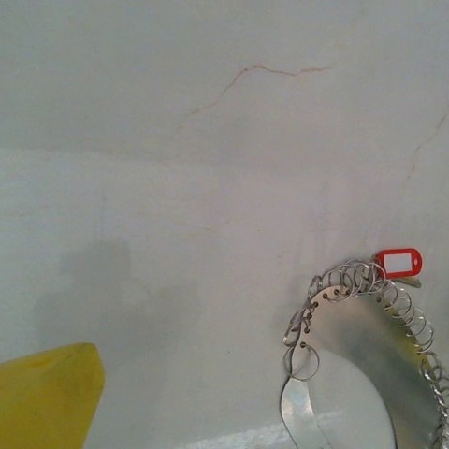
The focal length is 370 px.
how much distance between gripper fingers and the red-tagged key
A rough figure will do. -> The distance from the fingertips to the red-tagged key is 9 inches.
